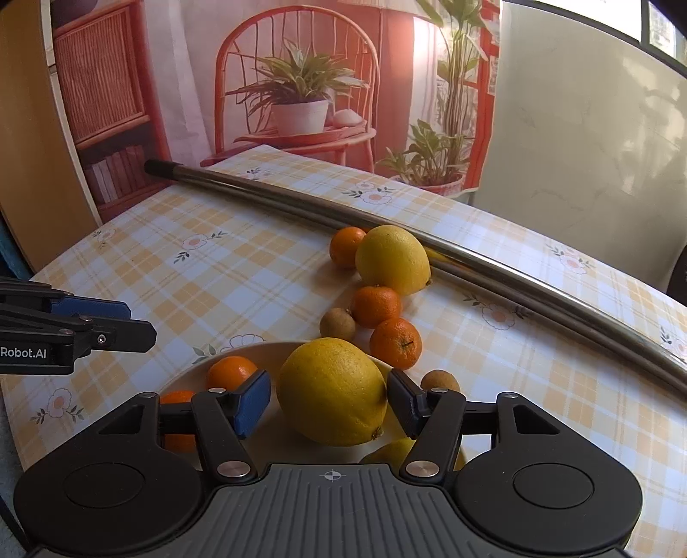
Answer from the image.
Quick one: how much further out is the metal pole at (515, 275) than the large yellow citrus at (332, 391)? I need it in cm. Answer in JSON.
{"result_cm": 12.2}

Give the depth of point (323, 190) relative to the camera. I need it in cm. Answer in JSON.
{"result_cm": 41.8}

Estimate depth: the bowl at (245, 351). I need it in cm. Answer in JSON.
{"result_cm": 19.8}

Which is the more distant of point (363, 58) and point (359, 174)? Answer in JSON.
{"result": "point (363, 58)"}

